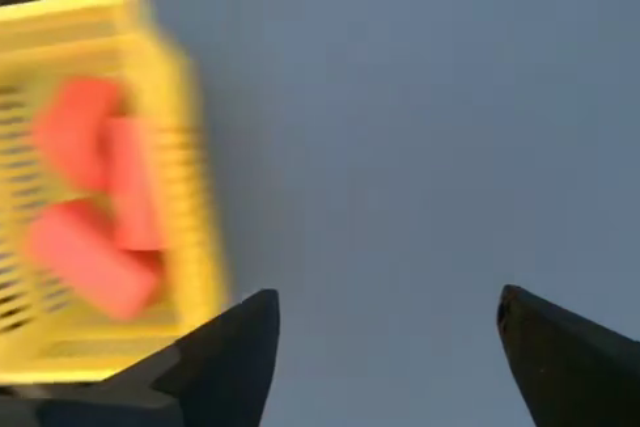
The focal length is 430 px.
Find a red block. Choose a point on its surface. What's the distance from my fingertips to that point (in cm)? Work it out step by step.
Where the fingertips would meet: at (389, 313), depth ≈ 11.0 cm
Red block: at (113, 275), depth ≈ 21.0 cm
Forward = object depth − fingertip depth = 21.0 − 11.0 = 10.0 cm
Right of the fingertips ≈ -12.8 cm
Down from the fingertips ≈ -0.1 cm
Distance = √(forward² + right² + down²) = √(10.0² + (-12.8)² + (-0.1)²) = 16.2 cm
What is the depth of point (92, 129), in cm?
19.8
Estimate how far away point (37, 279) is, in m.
0.22
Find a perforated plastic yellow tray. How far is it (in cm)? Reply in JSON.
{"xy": [34, 338], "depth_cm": 21.1}
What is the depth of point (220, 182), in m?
0.22
